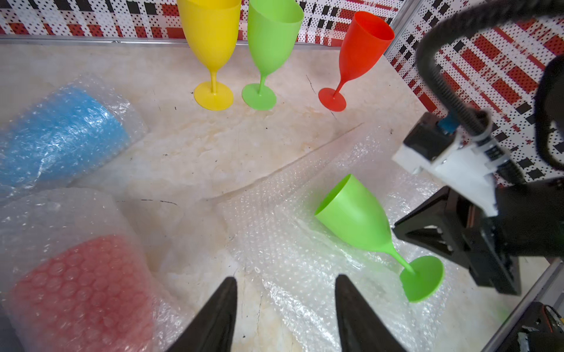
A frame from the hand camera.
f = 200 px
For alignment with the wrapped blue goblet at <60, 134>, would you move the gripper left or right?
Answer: left
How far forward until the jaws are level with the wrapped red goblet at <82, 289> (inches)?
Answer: 1.6 in along the approach axis.
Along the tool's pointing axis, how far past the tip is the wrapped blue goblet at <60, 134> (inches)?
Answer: 5.9 in in the pointing direction.
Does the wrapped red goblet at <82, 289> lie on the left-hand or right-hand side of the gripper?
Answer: left
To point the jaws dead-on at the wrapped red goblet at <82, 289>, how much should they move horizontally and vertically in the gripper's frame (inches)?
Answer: To line the gripper up with the wrapped red goblet at <82, 289> in its own frame, it should move 6.4 in left and 2.4 in down.
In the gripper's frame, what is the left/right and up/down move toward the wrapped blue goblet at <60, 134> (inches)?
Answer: The gripper should go 9.7 in left and 1.0 in up.
